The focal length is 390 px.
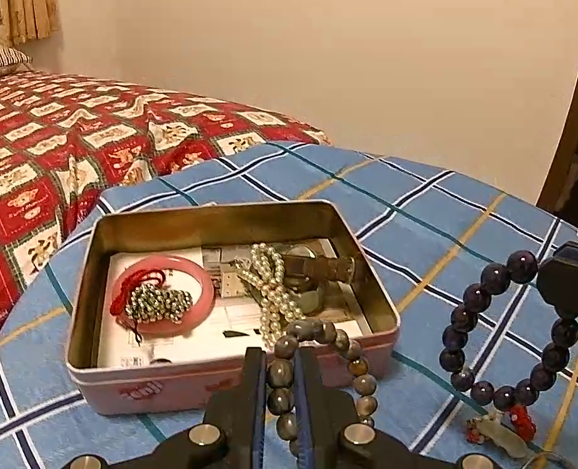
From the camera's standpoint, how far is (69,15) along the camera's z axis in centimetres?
173.4

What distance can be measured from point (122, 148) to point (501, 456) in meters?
0.539

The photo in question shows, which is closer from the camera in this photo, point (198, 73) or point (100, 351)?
point (100, 351)

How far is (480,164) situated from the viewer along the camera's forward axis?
4.034 feet

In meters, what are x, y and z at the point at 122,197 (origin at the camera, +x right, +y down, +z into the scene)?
(-0.164, -0.038, 0.358)

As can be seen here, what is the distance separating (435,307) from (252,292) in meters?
0.145

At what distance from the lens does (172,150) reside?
0.487 m

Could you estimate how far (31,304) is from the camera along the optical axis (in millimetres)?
256

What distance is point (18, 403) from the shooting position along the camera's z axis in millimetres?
184

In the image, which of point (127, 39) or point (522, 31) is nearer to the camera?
point (522, 31)

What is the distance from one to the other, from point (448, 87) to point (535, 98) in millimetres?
304

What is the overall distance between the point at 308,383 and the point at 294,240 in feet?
0.818

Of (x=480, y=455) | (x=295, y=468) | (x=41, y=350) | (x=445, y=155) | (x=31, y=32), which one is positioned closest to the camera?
(x=480, y=455)

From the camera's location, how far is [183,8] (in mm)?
1639

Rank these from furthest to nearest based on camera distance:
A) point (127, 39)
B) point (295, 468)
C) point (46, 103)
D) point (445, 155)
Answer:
1. point (127, 39)
2. point (445, 155)
3. point (46, 103)
4. point (295, 468)

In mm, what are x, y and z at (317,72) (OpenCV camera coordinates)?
(116, -643, 1436)

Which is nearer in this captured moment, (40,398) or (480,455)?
(480,455)

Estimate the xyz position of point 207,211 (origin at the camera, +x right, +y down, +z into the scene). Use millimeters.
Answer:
(-65, -18, 304)

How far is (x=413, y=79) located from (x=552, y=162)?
1.834 ft

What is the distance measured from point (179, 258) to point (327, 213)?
0.128 meters

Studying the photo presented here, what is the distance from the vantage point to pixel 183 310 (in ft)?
0.832

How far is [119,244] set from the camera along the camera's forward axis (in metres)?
0.303

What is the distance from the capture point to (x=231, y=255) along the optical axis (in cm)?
32.3
